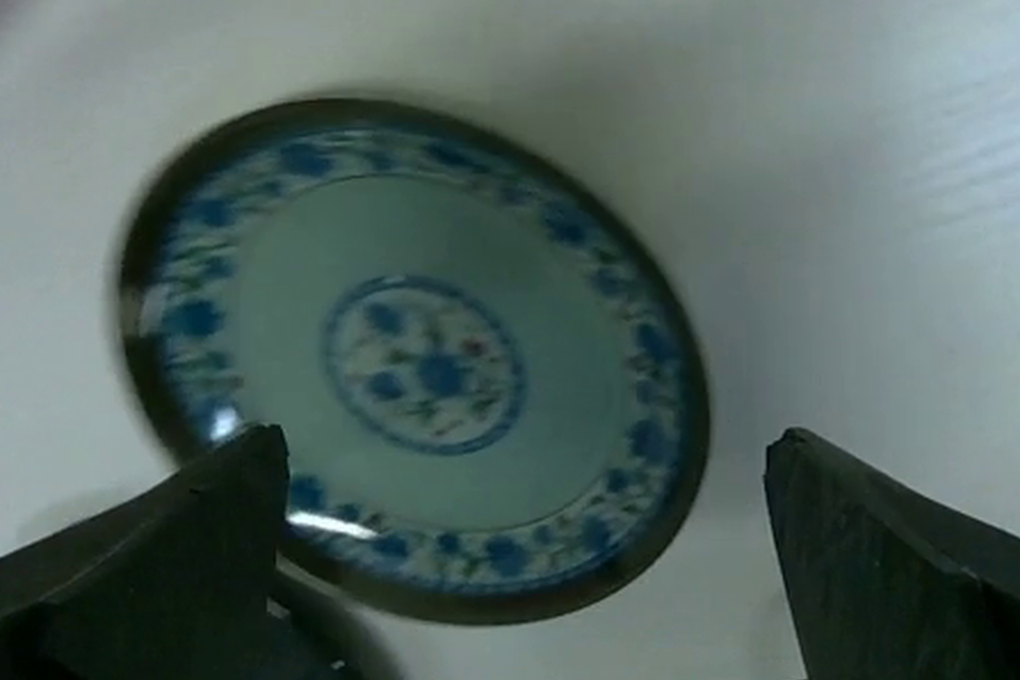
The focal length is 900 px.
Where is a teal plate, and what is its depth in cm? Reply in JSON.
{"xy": [368, 277], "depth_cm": 21.5}
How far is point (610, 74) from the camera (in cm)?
18.0
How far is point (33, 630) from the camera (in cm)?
7.2
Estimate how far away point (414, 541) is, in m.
0.253
